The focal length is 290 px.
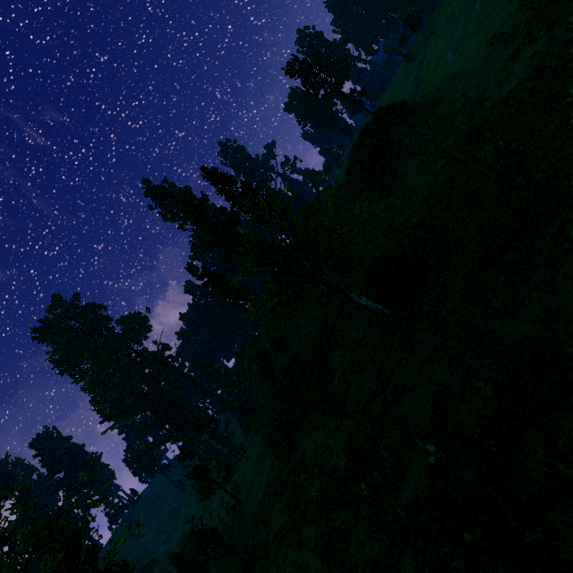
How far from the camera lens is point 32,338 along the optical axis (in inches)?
3076

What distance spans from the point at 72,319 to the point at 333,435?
84.6m

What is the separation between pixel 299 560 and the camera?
1371 cm

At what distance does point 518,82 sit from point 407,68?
196ft

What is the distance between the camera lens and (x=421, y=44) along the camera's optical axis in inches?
2355

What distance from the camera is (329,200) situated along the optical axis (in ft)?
46.8

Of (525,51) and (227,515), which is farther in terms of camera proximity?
(227,515)

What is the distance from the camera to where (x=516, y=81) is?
17359 mm

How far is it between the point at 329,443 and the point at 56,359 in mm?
86333

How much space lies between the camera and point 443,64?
42.9m

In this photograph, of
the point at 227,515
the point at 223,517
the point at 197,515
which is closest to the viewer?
the point at 227,515

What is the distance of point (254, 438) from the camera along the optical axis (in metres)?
57.5

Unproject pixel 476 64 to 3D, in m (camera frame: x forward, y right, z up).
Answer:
(26.16, 17.37, 20.23)

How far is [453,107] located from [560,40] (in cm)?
804

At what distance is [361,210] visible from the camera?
94.9 ft

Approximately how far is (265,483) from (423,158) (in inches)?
1492

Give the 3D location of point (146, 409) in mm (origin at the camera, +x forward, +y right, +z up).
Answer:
(69938, -34204, -30051)

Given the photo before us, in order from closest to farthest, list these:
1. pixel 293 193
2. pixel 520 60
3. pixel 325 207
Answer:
1. pixel 293 193
2. pixel 520 60
3. pixel 325 207

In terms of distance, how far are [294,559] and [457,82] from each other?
38534mm

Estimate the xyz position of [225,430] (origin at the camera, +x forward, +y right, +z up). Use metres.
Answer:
(64.94, -13.90, -32.57)

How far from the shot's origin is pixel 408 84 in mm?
55281

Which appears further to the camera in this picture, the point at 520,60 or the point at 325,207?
the point at 325,207

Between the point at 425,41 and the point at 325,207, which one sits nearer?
the point at 325,207
